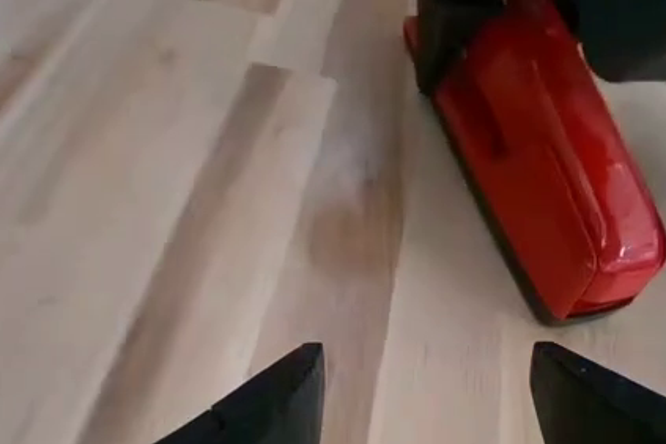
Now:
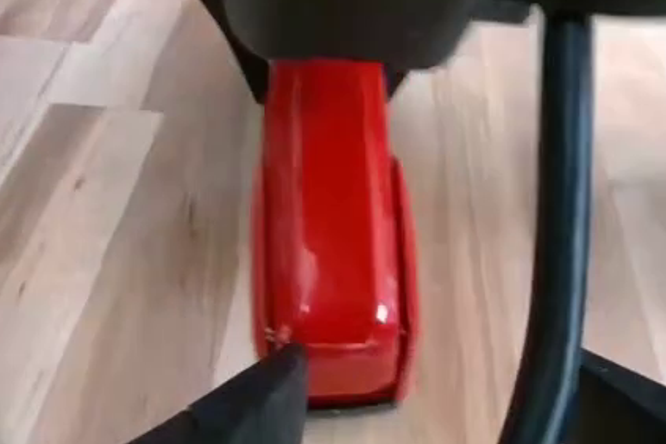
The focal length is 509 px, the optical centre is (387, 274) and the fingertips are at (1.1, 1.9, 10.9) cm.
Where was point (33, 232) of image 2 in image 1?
[249, 164]
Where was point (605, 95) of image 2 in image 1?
out of view
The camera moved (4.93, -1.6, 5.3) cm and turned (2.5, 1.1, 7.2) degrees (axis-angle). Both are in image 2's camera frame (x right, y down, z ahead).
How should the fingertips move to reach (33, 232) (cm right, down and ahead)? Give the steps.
Match in image 1: (249, 164)
Lens distortion: small
Without the rotation = (249, 164) rotated by (-2.5, -1.1, -7.2) degrees = (228, 205)
Disparity in x = 228 − 33 = 195 px
Pixels from centre = 228 − 387 = -159 px
Depth = (focal length × move right − pixels from centre × move ahead) / disparity = (509 × 4.93 − (-159) × 5.3) / 195 = (2509.37 − (-842.7)) / 195 = 3352.07 / 195 = 17.2 cm
Right of the camera = (x − centre x) × depth / focal length = (33 − 387) × 17.2 / 509 = -12.0 cm
Down from the camera = (y − centre y) × depth / focal length = (232 − 274) × 17.2 / 509 = -1.4 cm
From the fingertips = (right, down, depth) − fingertips = (-12.0, -1.4, 17.2) − (1.1, 1.9, 10.9) = (-13.1, -3.3, 6.3) cm
Would closing now pinch that exact spot? no
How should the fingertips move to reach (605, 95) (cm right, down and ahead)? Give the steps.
Match in image 1: out of view, so can't triangulate
Estimated depth ≈ 23.8 cm
Right of the camera = (x − centre x) × depth / focal length = (605 − 387) × 23.8 / 509 = 10.2 cm
Down from the camera = (y − centre y) × depth / focal length = (95 − 274) × 23.8 / 509 = -8.4 cm
From the fingertips = (right, down, depth) − fingertips = (10.2, -8.4, 23.8) − (1.1, 1.9, 10.9) = (9.1, -10.3, 12.9) cm
Would closing now pinch that exact spot? no
